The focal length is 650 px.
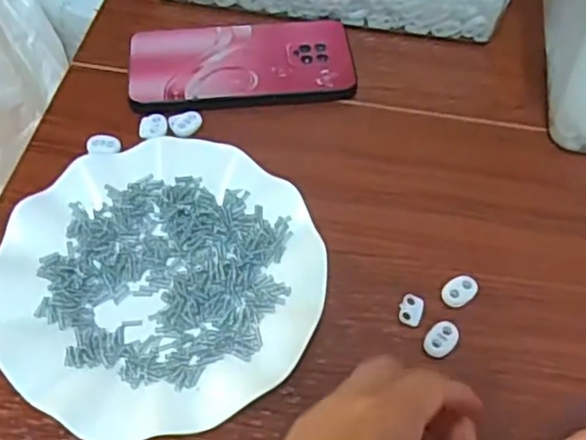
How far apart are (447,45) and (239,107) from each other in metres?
0.178

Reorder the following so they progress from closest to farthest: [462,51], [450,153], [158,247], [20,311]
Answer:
[20,311], [158,247], [450,153], [462,51]

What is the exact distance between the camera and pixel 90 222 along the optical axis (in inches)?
15.63

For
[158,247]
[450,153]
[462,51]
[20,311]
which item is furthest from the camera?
[462,51]

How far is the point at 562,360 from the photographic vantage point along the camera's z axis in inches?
14.46

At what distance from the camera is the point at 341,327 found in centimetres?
38.5

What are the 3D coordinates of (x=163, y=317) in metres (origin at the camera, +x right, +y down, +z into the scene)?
(-0.074, 0.056, 0.371)

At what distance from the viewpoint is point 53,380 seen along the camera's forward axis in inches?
13.25

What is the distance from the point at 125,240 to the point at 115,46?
0.615ft

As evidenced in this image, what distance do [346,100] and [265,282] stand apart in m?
0.164

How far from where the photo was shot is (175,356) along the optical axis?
357 millimetres

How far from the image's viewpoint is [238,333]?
0.362 metres

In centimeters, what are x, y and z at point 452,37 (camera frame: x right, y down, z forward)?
(12.5, -14.2, 51.6)

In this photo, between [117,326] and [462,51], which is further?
[462,51]

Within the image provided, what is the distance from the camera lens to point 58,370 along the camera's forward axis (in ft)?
1.118

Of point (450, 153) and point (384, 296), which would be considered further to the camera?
point (450, 153)

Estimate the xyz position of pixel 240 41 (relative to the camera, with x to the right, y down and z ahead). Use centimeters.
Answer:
(-4.0, -13.5, 49.6)

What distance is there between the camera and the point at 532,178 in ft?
1.442

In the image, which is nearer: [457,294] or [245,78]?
[457,294]

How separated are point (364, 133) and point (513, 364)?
18.3 cm

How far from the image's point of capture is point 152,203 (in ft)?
1.339

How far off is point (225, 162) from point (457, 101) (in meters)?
0.183

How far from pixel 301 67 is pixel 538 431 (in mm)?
287
